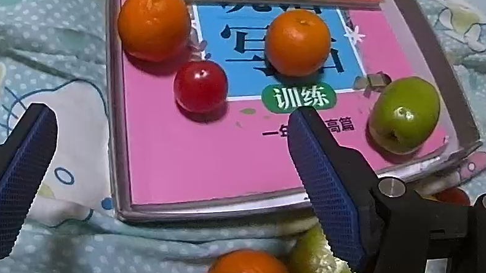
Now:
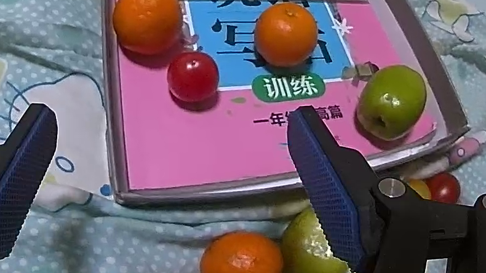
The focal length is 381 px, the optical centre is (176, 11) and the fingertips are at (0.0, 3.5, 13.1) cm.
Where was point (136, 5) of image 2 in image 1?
[142, 10]
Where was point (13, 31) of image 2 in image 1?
[13, 35]
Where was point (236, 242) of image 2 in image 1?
[241, 261]
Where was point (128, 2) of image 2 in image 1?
[134, 6]
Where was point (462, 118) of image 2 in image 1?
[474, 131]
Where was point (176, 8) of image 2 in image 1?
[183, 13]
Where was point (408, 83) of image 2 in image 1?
[422, 96]
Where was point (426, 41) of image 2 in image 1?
[439, 51]
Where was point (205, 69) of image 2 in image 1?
[214, 79]
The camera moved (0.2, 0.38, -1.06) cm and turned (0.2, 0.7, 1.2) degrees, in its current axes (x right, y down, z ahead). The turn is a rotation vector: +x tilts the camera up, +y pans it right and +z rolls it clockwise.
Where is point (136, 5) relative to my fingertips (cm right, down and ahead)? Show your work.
Match in image 1: (142, 10)
Lens distortion: small
With the camera's turn undone = (142, 10) rotated by (-0.2, -0.7, -1.2) degrees = (137, 12)
Shift in y = 12 - 5 = 7 px, too small to triangulate
Estimated depth: about 20.5 cm
Right of the camera = (x - centre x) * depth / focal length = (136 - 176) * 20.5 / 381 = -2.2 cm
Down from the camera = (y - centre y) * depth / focal length = (5 - 11) * 20.5 / 381 = -0.3 cm
From the fingertips = (right, down, depth) - fingertips = (-2.2, -0.3, 20.5) - (0.0, 3.5, 13.1) = (-2.2, -3.8, 7.4) cm
Would closing now pinch that exact spot? no
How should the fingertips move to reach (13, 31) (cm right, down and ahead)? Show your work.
Match in image 1: (13, 35)
Lens distortion: too large to triangulate
Estimated depth: about 19.8 cm
Right of the camera: about -9.0 cm
Down from the camera: about 1.1 cm
From the fingertips = (right, down, depth) - fingertips = (-9.0, 1.1, 19.8) - (0.0, 3.5, 13.1) = (-9.0, -2.4, 6.7) cm
Would closing now pinch that exact spot? no
